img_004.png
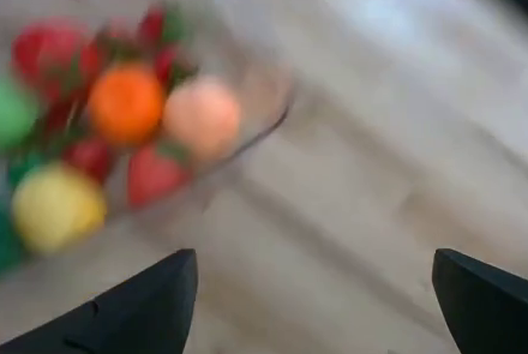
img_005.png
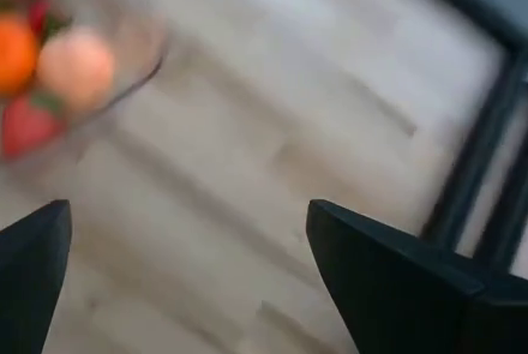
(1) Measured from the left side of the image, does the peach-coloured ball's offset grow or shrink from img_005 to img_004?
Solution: grow
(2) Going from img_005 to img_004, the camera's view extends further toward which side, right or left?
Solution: left
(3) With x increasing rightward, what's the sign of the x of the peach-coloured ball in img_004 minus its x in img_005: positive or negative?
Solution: positive
